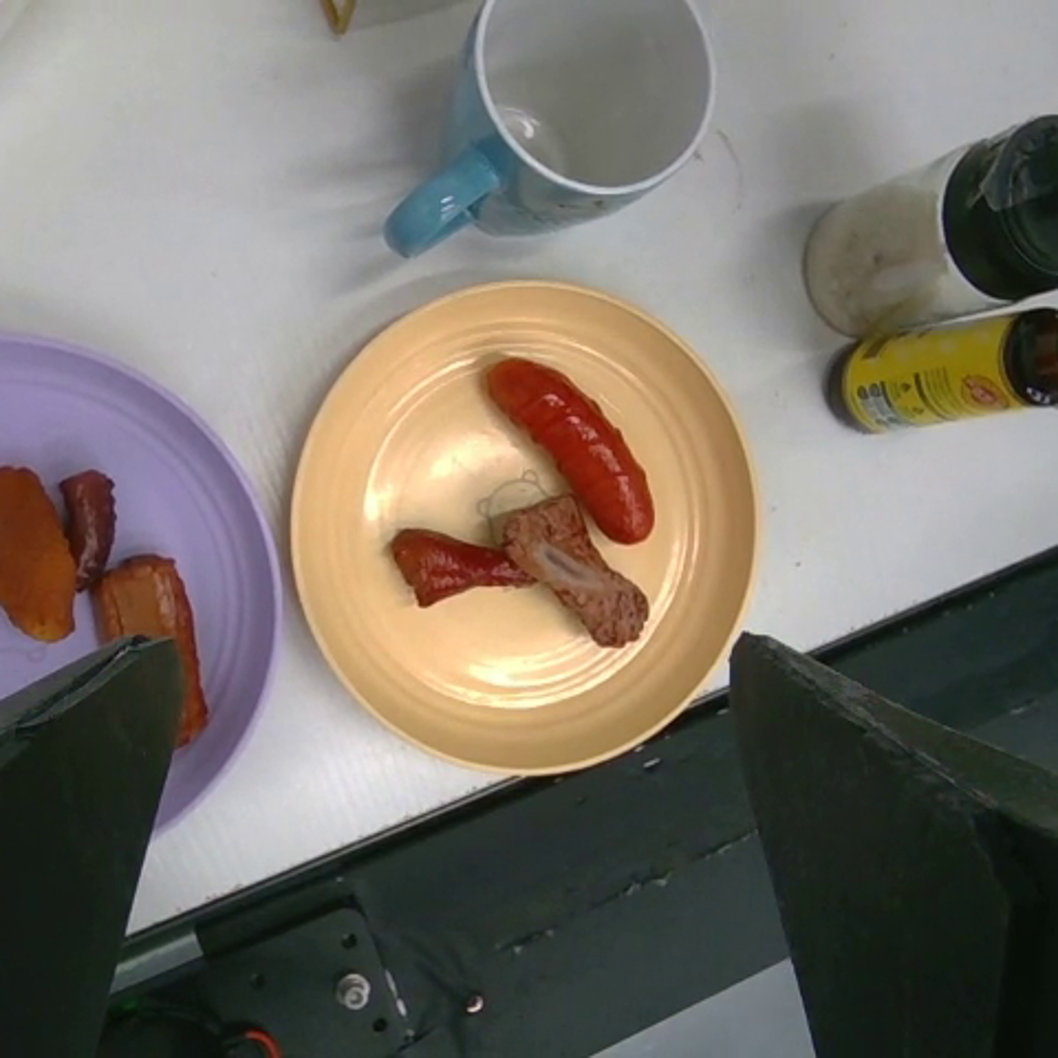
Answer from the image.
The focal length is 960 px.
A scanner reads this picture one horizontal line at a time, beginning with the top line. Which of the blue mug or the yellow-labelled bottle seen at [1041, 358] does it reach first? The blue mug
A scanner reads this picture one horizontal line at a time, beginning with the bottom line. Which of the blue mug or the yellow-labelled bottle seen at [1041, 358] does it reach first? The yellow-labelled bottle
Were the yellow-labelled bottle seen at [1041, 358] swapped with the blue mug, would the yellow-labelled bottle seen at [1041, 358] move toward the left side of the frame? Yes
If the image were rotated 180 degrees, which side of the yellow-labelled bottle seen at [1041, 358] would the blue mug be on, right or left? Right
